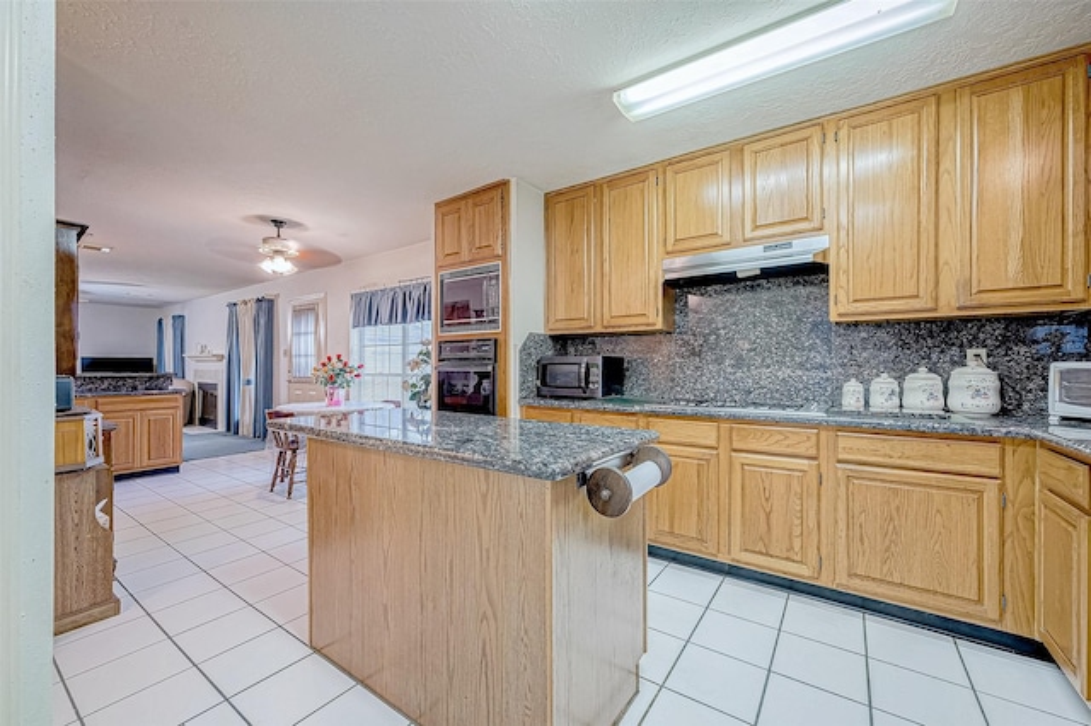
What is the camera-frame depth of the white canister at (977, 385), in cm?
220.1
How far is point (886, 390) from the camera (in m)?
2.398
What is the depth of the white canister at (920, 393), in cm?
232.0
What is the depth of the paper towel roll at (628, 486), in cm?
120.1
